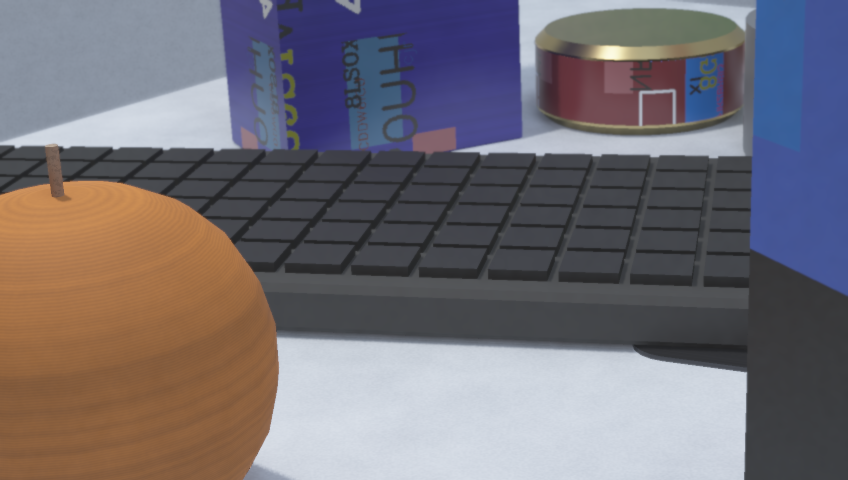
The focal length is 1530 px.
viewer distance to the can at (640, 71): 23.0 inches
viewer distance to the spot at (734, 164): 19.3 inches
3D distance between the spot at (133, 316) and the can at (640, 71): 13.4 inches
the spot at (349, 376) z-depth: 15.5 inches
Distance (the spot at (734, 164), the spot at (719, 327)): 4.4 inches
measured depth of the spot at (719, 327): 15.5 inches
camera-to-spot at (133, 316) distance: 11.0 inches
